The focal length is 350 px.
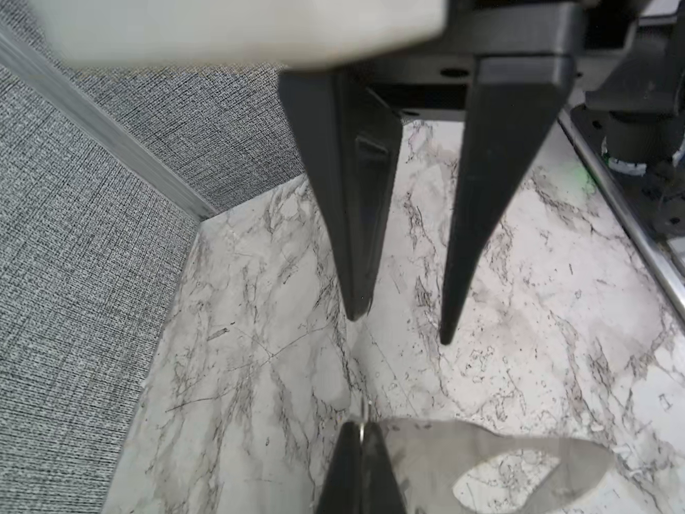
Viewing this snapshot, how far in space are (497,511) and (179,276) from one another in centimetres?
66.0

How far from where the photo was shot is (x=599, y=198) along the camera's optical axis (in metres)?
0.359

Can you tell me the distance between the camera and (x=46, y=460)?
0.506m

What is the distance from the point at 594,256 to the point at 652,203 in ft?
0.230

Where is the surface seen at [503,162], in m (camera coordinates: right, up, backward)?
(0.040, 0.022, -0.083)

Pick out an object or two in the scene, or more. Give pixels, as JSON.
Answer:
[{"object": "keyring", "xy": [479, 454]}]

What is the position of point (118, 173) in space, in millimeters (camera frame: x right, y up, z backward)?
(-446, 157, -708)

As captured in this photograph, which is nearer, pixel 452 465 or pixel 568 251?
pixel 452 465

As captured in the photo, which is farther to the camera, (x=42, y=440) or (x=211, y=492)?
(x=42, y=440)

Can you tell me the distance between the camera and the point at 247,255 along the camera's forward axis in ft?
2.102

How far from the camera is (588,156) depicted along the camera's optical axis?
1.267ft

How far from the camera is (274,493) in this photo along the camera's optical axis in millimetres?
385

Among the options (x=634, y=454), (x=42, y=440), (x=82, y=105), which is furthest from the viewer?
(x=82, y=105)

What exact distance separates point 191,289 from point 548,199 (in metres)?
0.614

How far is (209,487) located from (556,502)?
37.3 cm

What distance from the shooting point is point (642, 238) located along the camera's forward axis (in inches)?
12.50

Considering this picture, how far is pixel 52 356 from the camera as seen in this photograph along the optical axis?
54.3 cm

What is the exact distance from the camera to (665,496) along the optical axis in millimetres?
233
